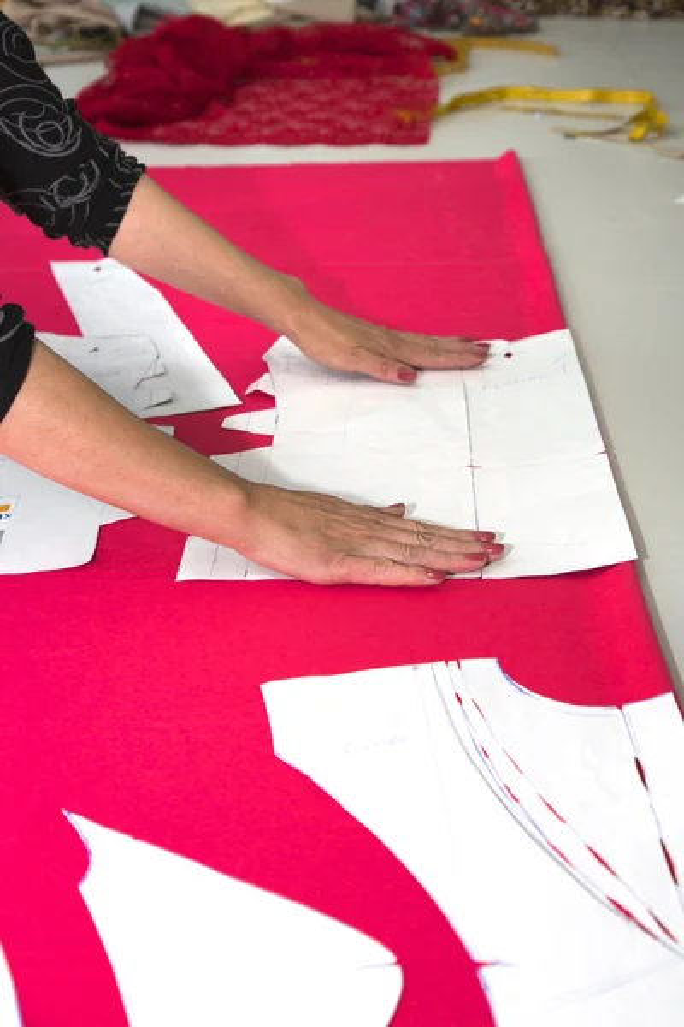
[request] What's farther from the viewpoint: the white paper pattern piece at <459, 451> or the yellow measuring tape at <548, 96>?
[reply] The yellow measuring tape, I'd say.
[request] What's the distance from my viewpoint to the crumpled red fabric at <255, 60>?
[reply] It's about 2.04 m away.
